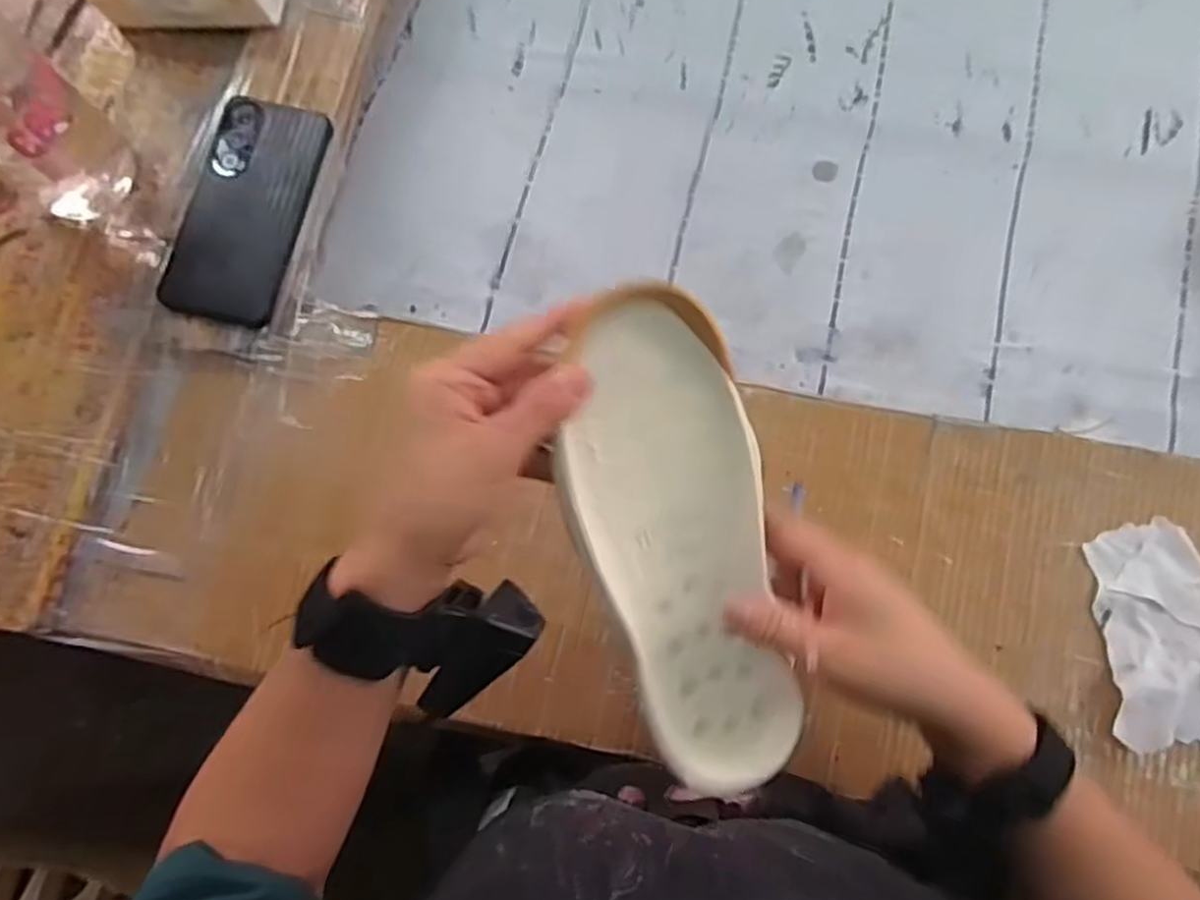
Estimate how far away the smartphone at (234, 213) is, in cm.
53.5
